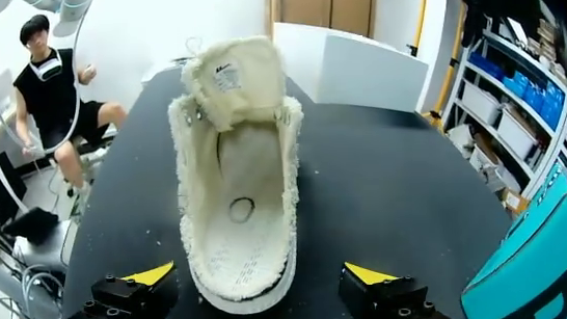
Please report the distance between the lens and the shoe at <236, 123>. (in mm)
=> 214
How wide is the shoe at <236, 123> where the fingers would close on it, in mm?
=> 80
